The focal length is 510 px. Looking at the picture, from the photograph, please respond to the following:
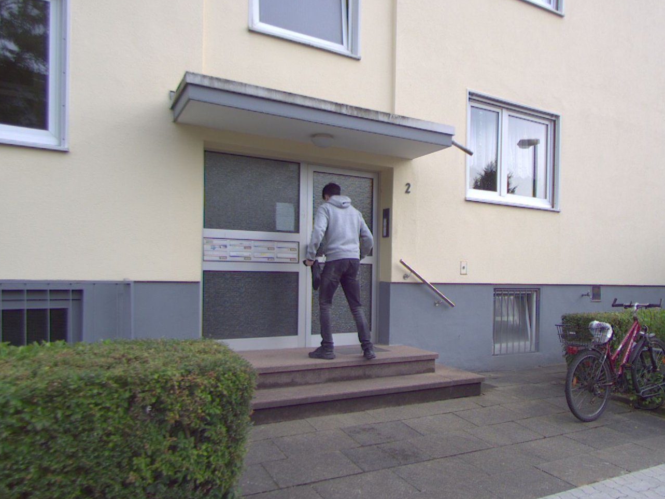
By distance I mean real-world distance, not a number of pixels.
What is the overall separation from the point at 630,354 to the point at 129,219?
514cm

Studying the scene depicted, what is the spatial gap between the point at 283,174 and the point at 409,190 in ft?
4.97

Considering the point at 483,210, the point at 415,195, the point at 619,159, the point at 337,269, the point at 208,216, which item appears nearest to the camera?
the point at 337,269

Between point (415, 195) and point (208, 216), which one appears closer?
point (208, 216)

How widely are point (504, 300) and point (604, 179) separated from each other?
272 cm

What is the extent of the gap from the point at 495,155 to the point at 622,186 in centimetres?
276

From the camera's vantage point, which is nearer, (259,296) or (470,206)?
(259,296)

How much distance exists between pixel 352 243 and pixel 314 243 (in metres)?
0.38

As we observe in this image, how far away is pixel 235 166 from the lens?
6181 mm

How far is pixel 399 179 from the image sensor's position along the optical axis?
6183 millimetres

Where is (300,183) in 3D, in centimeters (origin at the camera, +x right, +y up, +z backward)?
(-35, 71, -587)

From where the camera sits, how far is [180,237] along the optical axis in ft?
16.6

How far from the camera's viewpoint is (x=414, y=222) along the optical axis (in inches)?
245

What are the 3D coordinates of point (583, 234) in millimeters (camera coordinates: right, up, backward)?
(3906, 237, -7664)

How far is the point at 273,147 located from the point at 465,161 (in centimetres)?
288

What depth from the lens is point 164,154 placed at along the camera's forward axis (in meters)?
5.00

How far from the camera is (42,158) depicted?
4.59 metres

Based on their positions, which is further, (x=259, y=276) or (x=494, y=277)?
(x=494, y=277)

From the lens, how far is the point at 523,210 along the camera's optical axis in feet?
23.2

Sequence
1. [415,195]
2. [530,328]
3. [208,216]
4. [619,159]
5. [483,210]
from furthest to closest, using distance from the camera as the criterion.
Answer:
[619,159] → [530,328] → [483,210] → [415,195] → [208,216]

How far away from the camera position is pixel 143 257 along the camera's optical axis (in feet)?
16.1

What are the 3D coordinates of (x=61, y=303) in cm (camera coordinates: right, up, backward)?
(-235, -46, -467)

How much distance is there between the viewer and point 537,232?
7.23 meters
